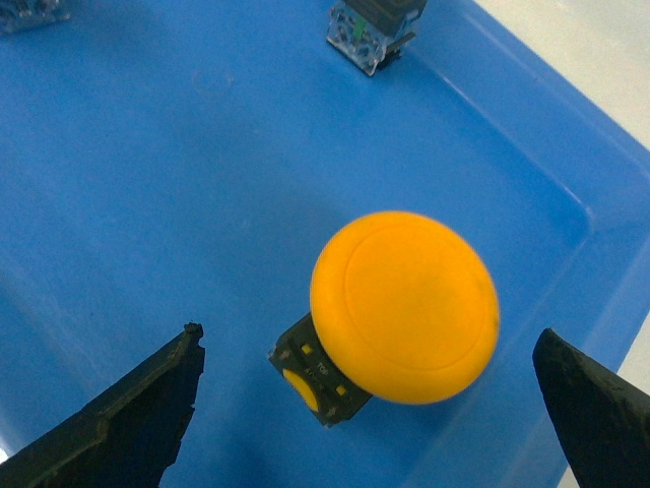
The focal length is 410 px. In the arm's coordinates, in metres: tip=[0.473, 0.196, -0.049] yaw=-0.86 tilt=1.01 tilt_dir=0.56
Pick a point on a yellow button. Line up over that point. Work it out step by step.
Yellow button: pixel (405, 306)
Going straight down, the gripper lands at: (365, 346)
Error right in the picture ≈ -0.002 m
Error up in the picture ≈ 0.001 m
Picture right, in the arm's axes = (cos(yaw), sin(yaw)) = (cos(-0.86), sin(-0.86)) = (0.652, -0.758)
Picture up, in the arm's axes = (-sin(yaw), cos(yaw)) = (0.758, 0.652)
Move = error right · picture right + error up · picture up = -0.002 · (0.652, -0.758) + 0.001 · (0.758, 0.652) = (-0.001, 0.002) m
New position = tip + move = (0.473, 0.196) + (-0.001, 0.002) = (0.472, 0.198) m
Length of the move = √((-0.001)² + 0.002²) = 0.002 m
Lined up before the move (within 0.02 m)? 0.002 < 0.02, so yes
